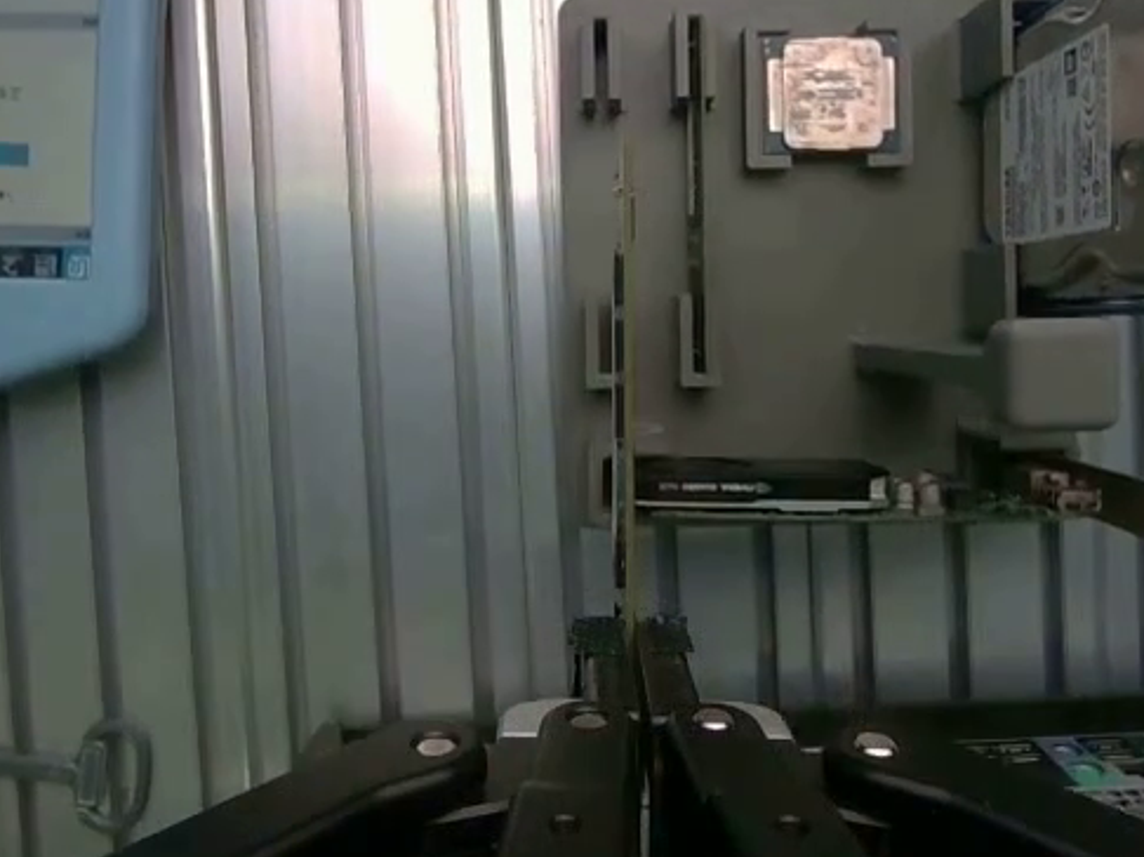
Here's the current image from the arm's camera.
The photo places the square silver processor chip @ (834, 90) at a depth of 359 mm.
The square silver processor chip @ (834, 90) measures 49 mm across.
